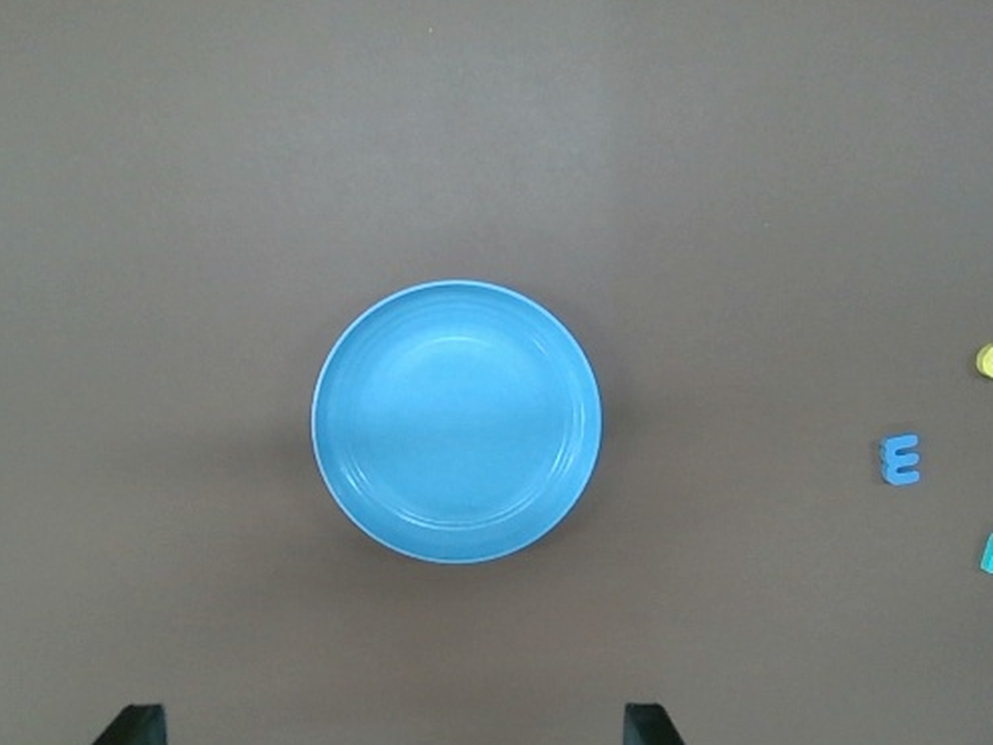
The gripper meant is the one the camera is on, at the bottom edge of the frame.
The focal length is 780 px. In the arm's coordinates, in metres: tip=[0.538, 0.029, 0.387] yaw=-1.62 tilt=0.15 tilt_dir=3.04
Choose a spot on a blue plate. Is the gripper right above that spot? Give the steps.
Blue plate: at (454, 410)
Going straight down, the gripper lands at: (434, 384)
Offset right in the image: about 0.014 m
Offset up in the image: about -0.019 m
Image right, in the arm's axes = (cos(yaw), sin(yaw)) = (cos(-1.62), sin(-1.62)) = (-0.049, -0.999)
Image up, in the arm's axes = (-sin(yaw), cos(yaw)) = (0.999, -0.049)
Move = offset right * image right + offset up * image up = 0.014 * (-0.049, -0.999) + (-0.019) * (0.999, -0.049) = (-0.020, -0.013) m
New position = tip + move = (0.538, 0.029) + (-0.020, -0.013) = (0.518, 0.016) m
Distance to move = sqrt((-0.020)^2 + (-0.013)^2) = 0.024 m
Lined up (within 0.02 m)? 0.024 >= 0.02, so no
